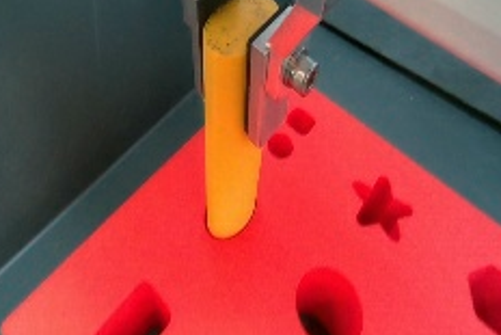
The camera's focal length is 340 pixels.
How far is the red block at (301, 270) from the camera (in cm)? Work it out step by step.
True size ≈ 23.4 cm
Edge pixels: (59, 270), (480, 270)
Size in the image = 480 - 59 = 421 px
Depth = focal length * true size / size in the image = 340 * 23.4 / 421 = 18.9 cm
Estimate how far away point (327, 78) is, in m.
0.344
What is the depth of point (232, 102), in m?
0.133
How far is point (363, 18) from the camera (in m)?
0.363
